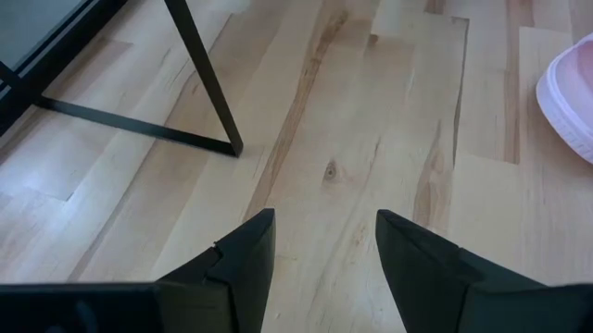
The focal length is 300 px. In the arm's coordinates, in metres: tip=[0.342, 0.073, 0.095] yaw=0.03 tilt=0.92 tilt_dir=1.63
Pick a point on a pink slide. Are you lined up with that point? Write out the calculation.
Pink slide: pixel (565, 84)
Spot straight below the gripper: (322, 278)
Offset right in the picture ≈ 0.179 m
Offset up in the picture ≈ 0.124 m
Picture right, in the arm's axes = (cos(yaw), sin(yaw)) = (cos(0.03), sin(0.03)) = (1.000, 0.030)
Picture up, in the arm's axes = (-sin(yaw), cos(yaw)) = (-0.030, 1.000)
Move = offset right × picture right + offset up × picture up = 0.179 × (1.000, 0.030) + 0.124 × (-0.030, 1.000) = (0.175, 0.129) m
Goal = tip + move = (0.342, 0.073) + (0.175, 0.129) = (0.517, 0.202) m
Length of the move = √(0.175² + 0.129²) = 0.217 m
Lined up (within 0.02 m)? 0.217 ≥ 0.02, so no
